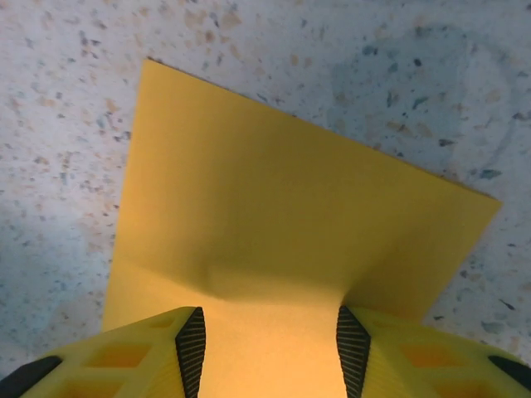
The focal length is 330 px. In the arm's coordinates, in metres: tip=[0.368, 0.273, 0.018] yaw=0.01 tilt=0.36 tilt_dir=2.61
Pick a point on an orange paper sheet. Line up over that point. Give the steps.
Orange paper sheet: at (262, 219)
Where the gripper would land: (277, 310)
Gap right in the picture ≈ -0.005 m
Gap up in the picture ≈ 0.029 m
Picture right, in the arm's axes = (cos(yaw), sin(yaw)) = (cos(0.01), sin(0.01)) = (1.000, 0.010)
Picture up, in the arm's axes = (-sin(yaw), cos(yaw)) = (-0.010, 1.000)
Move = gap right × picture right + gap up × picture up = -0.005 × (1.000, 0.010) + 0.029 × (-0.010, 1.000) = (-0.005, 0.029) m
Goal = tip + move = (0.368, 0.273) + (-0.005, 0.029) = (0.363, 0.302) m
Distance to move = √((-0.005)² + 0.029²) = 0.029 m
Already lined up (within 0.02 m)? 0.029 ≥ 0.02, so no
